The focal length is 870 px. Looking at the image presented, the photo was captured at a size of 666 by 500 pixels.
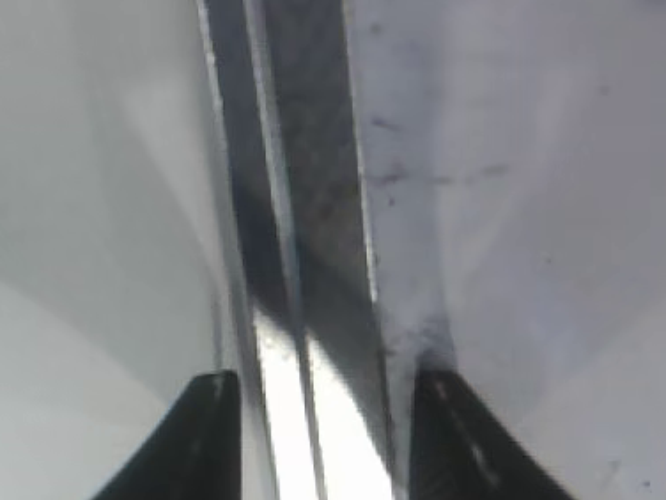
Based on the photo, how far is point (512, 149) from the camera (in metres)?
0.117

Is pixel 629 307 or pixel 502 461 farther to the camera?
pixel 629 307

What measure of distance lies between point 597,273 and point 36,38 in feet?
0.270

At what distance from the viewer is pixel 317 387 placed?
0.421 ft

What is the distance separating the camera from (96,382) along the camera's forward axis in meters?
0.124

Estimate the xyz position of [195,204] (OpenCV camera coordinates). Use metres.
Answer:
(-0.018, -0.006, 0.115)

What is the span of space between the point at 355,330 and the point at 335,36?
4.2 cm

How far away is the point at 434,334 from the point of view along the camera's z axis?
4.98 inches

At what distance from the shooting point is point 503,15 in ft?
0.358

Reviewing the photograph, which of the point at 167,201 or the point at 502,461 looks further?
the point at 167,201

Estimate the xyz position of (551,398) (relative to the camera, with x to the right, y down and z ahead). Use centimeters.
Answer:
(3.3, 2.2, 13.3)

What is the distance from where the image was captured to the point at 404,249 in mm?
121

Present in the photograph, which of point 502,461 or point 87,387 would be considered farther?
point 87,387

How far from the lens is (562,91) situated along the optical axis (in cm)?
11.4

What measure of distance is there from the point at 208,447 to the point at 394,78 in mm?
51

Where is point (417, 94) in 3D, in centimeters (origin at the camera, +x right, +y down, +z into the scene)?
(1.1, -2.0, 11.2)

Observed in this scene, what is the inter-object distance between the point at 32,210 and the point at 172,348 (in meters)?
0.027

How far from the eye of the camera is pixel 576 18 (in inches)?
4.33

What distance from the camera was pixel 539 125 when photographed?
116 mm

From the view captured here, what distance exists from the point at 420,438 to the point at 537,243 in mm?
33

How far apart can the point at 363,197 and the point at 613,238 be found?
0.119 feet
